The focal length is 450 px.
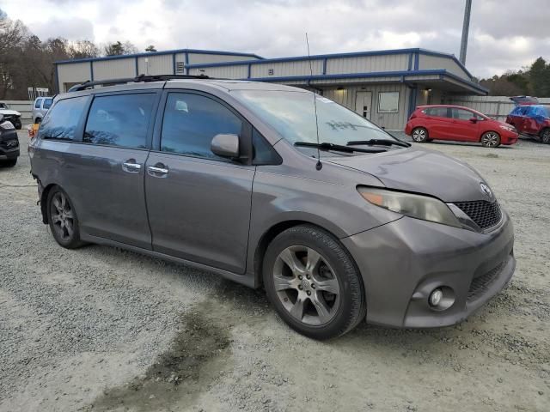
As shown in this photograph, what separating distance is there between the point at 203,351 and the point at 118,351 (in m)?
0.56

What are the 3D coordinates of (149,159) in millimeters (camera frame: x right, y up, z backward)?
(-1053, 395, -3826)

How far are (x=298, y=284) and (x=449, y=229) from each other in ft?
3.39

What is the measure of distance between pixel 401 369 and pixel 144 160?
258 cm

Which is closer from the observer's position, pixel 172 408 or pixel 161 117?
pixel 172 408

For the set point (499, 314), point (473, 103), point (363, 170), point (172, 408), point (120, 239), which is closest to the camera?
point (172, 408)

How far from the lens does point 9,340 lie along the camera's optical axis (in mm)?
3109

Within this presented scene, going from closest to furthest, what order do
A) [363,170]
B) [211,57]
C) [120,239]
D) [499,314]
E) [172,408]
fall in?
[172,408], [363,170], [499,314], [120,239], [211,57]

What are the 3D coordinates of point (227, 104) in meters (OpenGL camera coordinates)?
(-0.37, 0.78, -3.48)

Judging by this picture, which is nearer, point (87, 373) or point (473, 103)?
point (87, 373)

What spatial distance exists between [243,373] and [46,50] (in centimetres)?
7290

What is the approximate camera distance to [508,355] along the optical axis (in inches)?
114

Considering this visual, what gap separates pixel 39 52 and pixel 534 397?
68.4 metres

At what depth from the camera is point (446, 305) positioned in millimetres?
2727

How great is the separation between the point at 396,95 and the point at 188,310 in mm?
24311

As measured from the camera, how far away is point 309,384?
8.61 feet

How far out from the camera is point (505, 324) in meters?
3.29

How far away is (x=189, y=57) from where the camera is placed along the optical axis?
3572cm

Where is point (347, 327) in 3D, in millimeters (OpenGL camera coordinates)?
(461, -772, -2883)

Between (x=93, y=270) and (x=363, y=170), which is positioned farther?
(x=93, y=270)

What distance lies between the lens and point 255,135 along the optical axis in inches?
130

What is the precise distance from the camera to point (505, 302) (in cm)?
365

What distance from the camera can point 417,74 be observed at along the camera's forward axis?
909 inches
